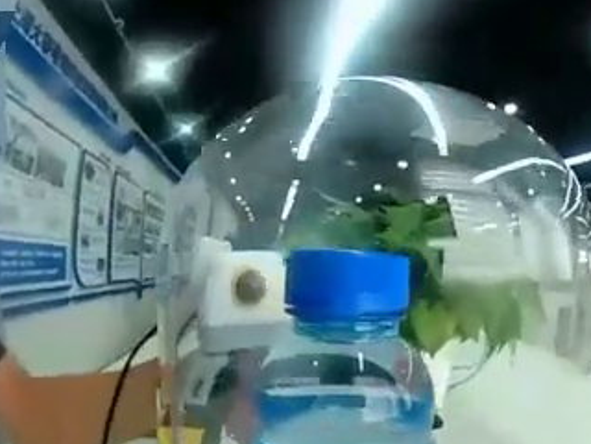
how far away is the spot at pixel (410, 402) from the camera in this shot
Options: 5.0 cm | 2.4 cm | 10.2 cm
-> 10.2 cm
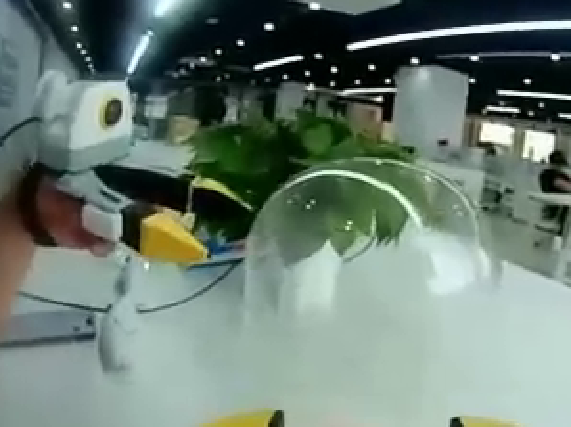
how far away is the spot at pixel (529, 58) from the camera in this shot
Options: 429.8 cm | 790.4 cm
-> 429.8 cm
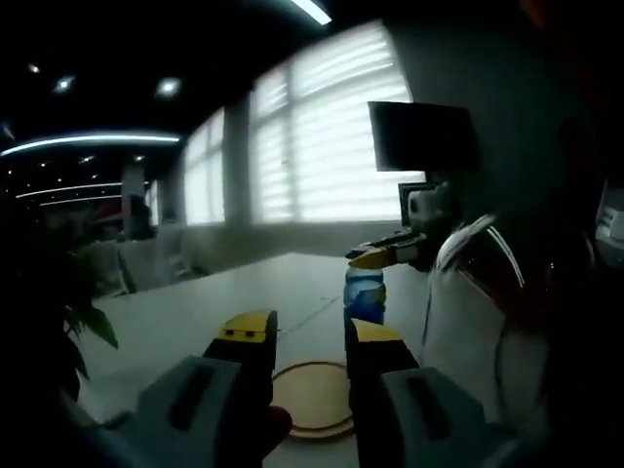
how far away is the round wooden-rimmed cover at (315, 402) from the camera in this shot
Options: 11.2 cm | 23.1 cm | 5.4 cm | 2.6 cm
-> 23.1 cm
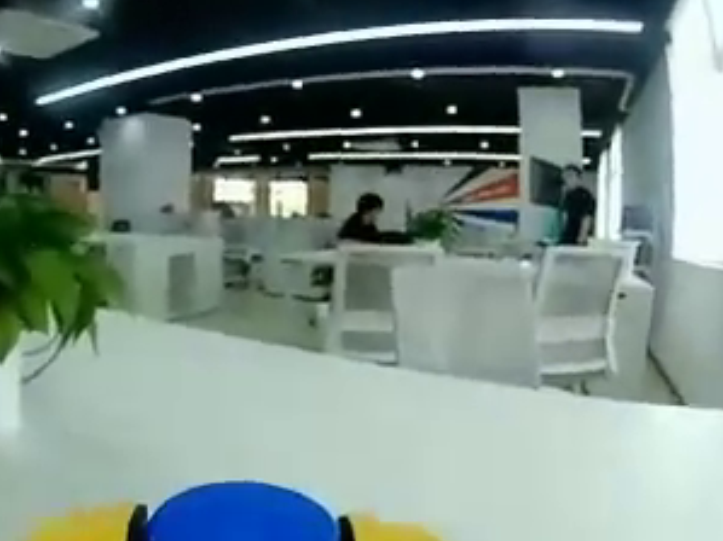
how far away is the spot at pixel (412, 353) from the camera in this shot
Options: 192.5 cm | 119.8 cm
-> 119.8 cm
